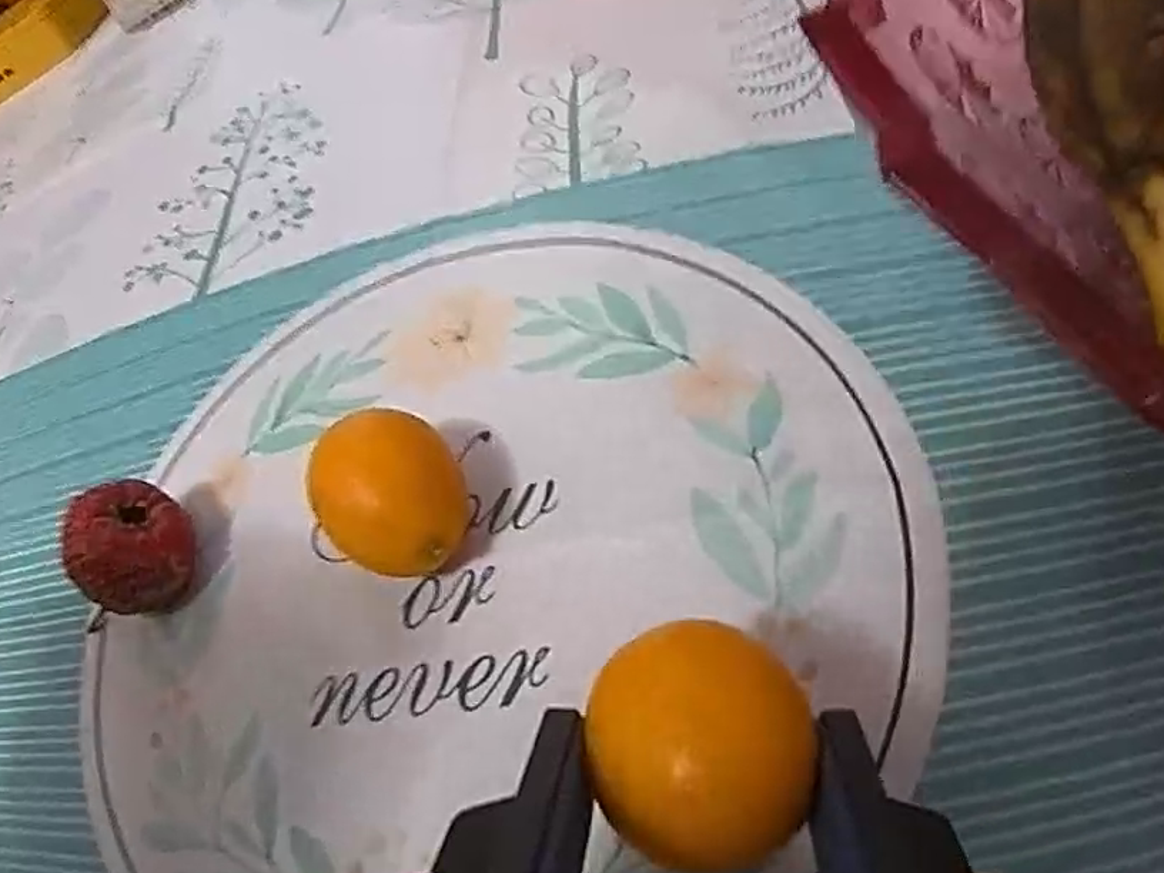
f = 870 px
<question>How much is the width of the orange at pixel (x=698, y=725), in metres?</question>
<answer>About 0.029 metres.</answer>
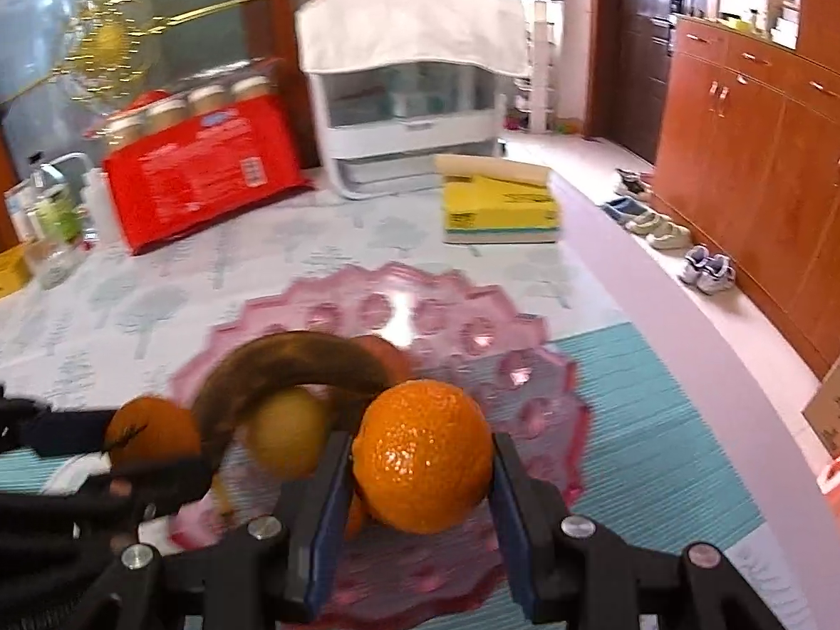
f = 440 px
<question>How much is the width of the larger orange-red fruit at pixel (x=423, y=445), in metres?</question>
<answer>About 0.035 metres.</answer>
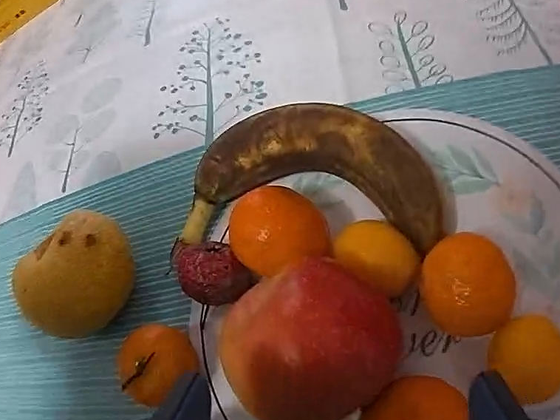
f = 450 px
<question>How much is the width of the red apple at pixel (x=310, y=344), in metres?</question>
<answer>About 0.065 metres.</answer>
